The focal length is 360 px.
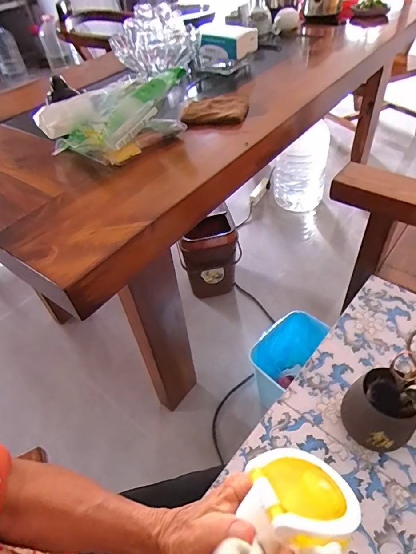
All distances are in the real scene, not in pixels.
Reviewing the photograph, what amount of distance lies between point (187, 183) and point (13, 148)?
0.414m

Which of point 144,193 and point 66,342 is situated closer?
point 144,193

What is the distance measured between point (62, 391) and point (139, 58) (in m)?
0.998

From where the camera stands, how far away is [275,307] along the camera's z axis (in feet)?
4.276

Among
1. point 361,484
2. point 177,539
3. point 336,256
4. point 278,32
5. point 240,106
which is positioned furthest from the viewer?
point 336,256

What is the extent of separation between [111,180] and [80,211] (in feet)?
0.316

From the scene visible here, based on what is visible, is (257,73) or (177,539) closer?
(177,539)

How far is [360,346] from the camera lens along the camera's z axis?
1.756ft

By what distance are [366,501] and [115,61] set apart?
3.744 ft

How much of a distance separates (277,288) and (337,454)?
0.909 meters

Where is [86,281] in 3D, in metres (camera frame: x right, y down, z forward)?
(-0.154, 0.005, 0.453)

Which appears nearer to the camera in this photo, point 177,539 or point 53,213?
point 177,539

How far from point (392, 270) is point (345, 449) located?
51.9 cm

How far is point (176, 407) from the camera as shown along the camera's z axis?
1.054m

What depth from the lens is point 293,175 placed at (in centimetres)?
167.4

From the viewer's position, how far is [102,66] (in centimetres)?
105.3

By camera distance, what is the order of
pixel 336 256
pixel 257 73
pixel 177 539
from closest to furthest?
pixel 177 539 → pixel 257 73 → pixel 336 256

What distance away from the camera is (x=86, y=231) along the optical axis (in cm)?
51.2

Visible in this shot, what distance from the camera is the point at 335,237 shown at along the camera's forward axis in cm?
180.1

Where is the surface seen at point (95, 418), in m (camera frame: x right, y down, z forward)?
(-0.334, 0.420, 1.062)

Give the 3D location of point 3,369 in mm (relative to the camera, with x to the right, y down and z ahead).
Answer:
(-697, 315, 1222)

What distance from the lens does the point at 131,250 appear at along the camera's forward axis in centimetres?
49.1

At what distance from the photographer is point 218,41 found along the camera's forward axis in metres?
0.973
